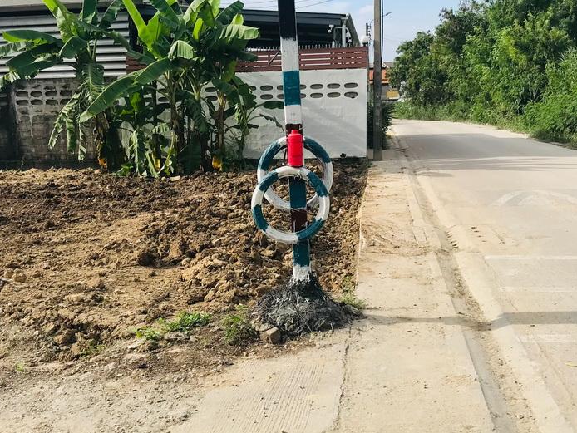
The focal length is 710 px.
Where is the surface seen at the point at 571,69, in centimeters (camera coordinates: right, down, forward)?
(917, -478, 2351)

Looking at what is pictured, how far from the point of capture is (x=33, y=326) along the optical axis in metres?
5.01

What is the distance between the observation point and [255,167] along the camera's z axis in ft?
46.8

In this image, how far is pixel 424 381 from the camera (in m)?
4.11

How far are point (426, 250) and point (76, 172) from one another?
880 cm

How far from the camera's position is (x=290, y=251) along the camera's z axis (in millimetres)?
7104

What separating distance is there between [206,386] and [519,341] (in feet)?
6.99

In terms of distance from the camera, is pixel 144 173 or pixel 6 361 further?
pixel 144 173

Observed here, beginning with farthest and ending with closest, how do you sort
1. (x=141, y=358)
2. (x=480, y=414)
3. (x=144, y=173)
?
(x=144, y=173) → (x=141, y=358) → (x=480, y=414)

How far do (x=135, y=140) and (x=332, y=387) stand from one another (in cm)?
991

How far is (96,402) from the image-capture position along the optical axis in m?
3.90

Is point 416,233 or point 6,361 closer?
point 6,361

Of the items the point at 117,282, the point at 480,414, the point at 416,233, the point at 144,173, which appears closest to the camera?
the point at 480,414

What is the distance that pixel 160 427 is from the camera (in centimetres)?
358

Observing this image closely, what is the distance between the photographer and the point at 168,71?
12070mm

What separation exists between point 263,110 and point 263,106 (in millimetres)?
1129

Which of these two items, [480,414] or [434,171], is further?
[434,171]

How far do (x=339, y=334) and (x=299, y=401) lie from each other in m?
1.04

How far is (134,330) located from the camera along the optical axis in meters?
4.94

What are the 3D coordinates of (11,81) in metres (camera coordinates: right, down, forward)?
(-5.22, -2.55, 13.17)

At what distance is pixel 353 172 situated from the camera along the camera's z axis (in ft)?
46.3

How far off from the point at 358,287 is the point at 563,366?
6.31ft

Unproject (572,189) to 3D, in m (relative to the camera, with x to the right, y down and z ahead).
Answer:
(4.37, -0.41, 11.19)
